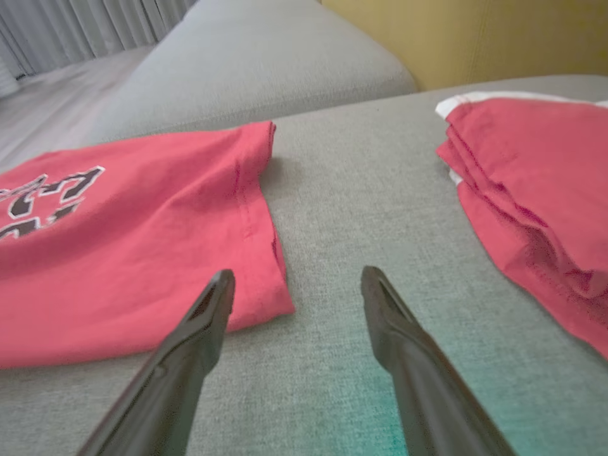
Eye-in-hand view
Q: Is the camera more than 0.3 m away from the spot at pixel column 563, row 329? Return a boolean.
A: False
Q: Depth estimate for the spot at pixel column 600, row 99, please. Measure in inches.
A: 10.9 in.
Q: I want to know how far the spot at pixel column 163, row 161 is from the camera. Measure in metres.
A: It's about 0.205 m away.
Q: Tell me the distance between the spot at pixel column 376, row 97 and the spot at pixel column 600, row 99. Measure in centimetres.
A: About 26.7 cm, straight-line.
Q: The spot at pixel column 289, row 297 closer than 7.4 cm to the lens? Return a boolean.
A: False
